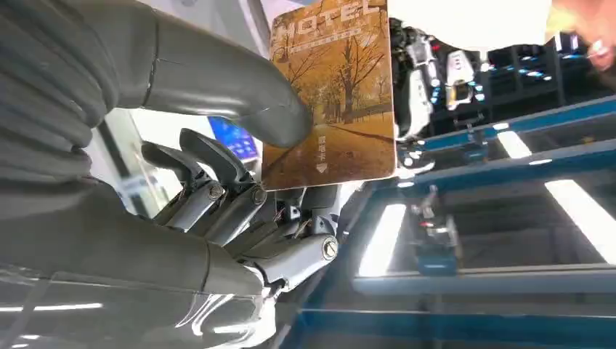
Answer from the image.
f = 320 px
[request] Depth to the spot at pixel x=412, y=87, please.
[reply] 1814 millimetres.
